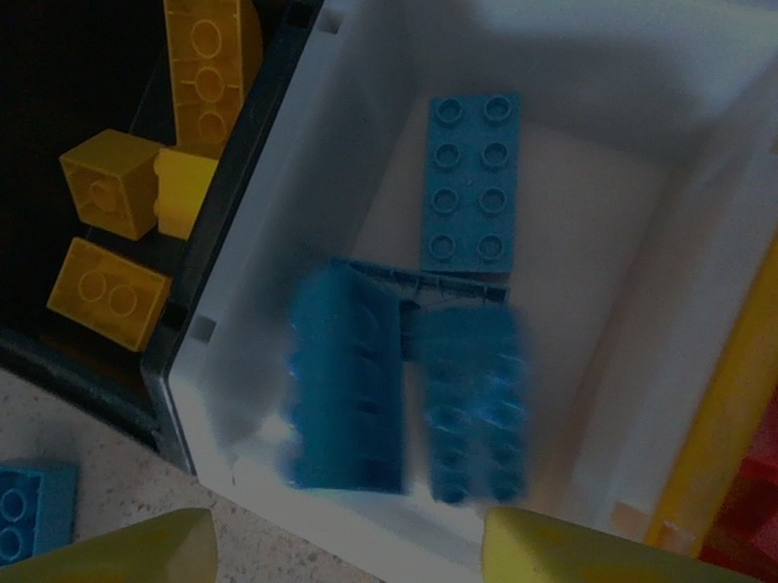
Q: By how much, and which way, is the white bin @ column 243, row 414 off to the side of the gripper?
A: 33 mm to the left
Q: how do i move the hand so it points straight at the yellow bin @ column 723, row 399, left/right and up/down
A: 80 mm to the right; 10 mm up
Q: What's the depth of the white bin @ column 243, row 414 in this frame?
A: 175 mm
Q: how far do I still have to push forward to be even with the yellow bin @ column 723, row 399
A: 28 mm
